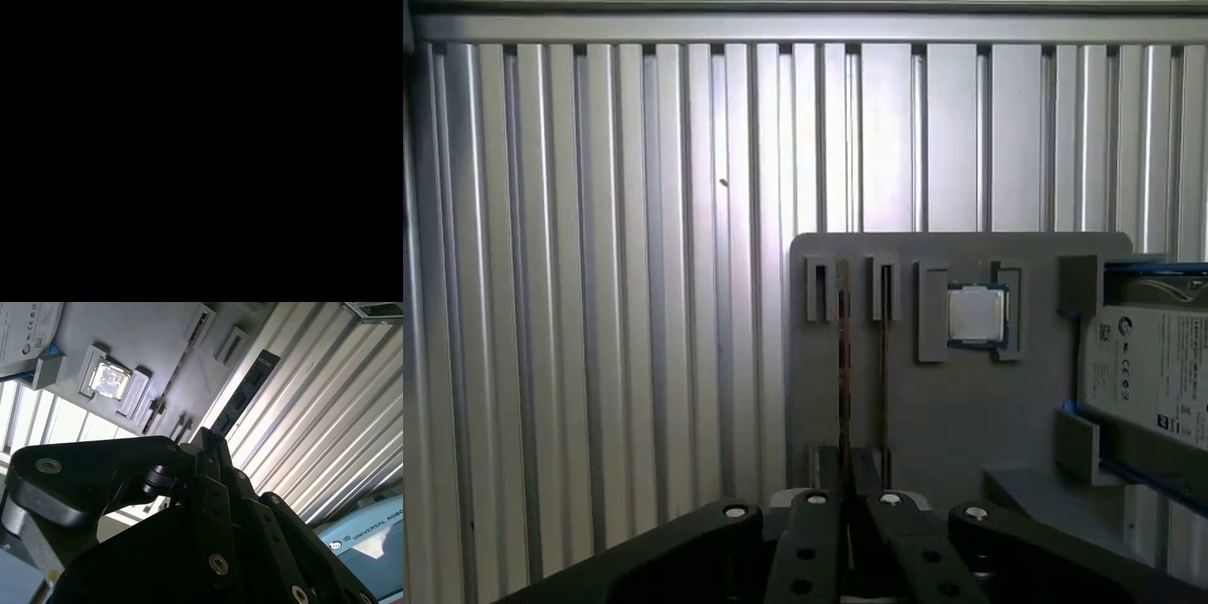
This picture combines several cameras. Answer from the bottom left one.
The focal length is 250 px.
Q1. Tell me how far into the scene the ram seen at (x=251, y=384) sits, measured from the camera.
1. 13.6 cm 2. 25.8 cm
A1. 1

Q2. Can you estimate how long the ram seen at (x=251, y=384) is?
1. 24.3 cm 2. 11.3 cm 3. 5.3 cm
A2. 3

